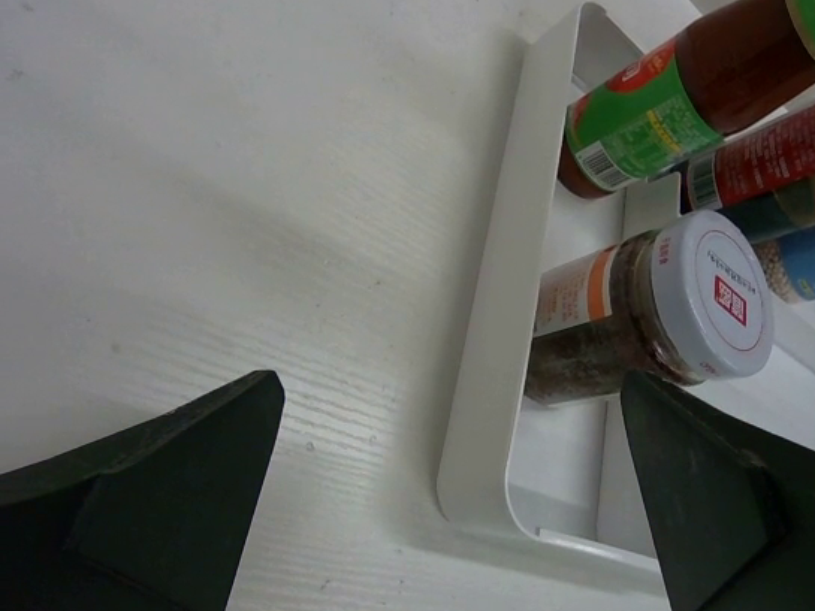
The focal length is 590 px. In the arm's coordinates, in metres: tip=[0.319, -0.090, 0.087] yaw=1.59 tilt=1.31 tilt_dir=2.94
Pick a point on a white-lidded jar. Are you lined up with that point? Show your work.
White-lidded jar: at (658, 318)
Where the gripper would land if lowered vertically: (322, 423)
Offset right in the image ≈ 0.079 m
Offset up in the image ≈ 0.031 m
Image right, in the arm's axes = (cos(yaw), sin(yaw)) = (cos(1.59), sin(1.59)) = (-0.019, 1.000)
Image up, in the arm's axes = (-sin(yaw), cos(yaw)) = (-1.000, -0.019)
Move = offset right × image right + offset up × image up = 0.079 × (-0.019, 1.000) + 0.031 × (-1.000, -0.019) = (-0.033, 0.078) m
New position = tip + move = (0.319, -0.090) + (-0.033, 0.078) = (0.286, -0.012) m
Distance to move = √((-0.033)² + 0.078²) = 0.085 m
Lined up (within 0.02 m)? 0.085 ≥ 0.02, so no
